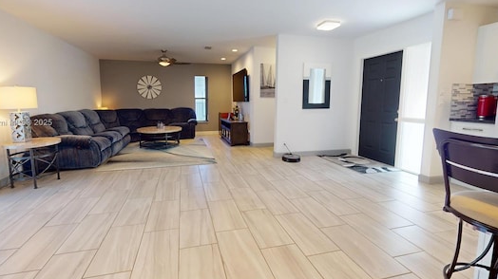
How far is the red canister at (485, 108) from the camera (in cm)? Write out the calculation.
Endpoints: (485, 94), (485, 119)
Physical span ≈ 31.9 cm
Span in the image = 119 - 94 = 25 px
Focal length ≈ 240 px
Depth = focal length * physical span / span in the image = 240 * 31.9 / 25 = 306.2 cm
